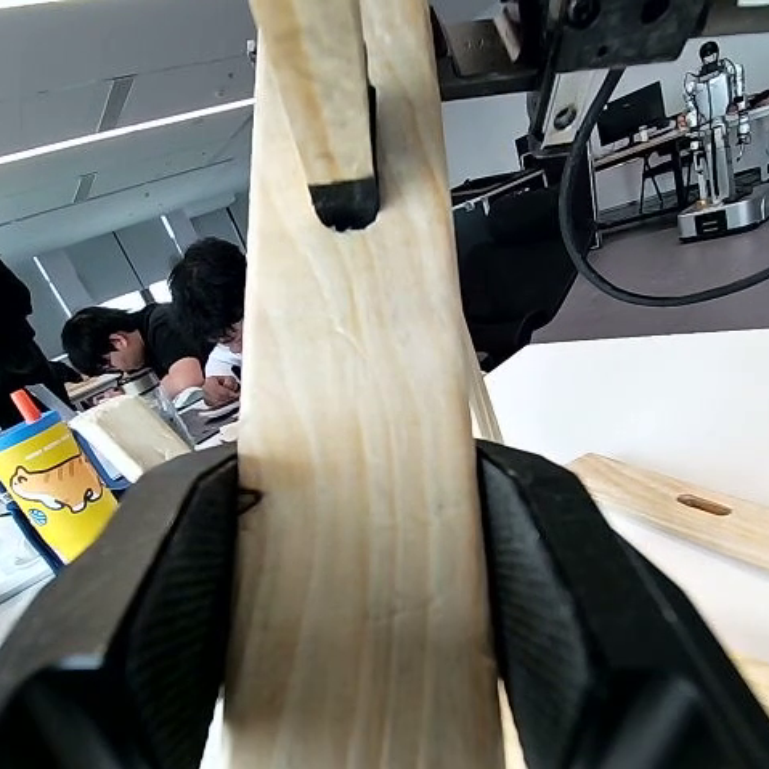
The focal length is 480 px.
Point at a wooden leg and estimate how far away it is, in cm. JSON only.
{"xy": [363, 667], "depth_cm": 7.1}
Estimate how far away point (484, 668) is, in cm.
7.1
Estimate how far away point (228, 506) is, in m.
0.077
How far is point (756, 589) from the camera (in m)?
0.268
